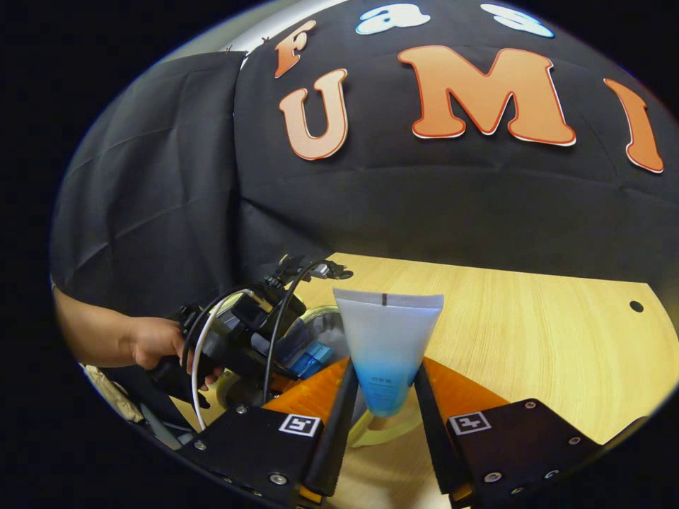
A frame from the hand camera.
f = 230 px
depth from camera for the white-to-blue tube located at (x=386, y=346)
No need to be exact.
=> approx. 0.10 m
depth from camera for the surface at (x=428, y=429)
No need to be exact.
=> approx. 0.06 m
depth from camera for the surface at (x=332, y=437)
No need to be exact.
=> approx. 0.06 m
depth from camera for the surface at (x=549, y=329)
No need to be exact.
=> approx. 0.28 m
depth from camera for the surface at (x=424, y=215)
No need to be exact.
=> approx. 0.56 m
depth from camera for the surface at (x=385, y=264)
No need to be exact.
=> approx. 0.69 m
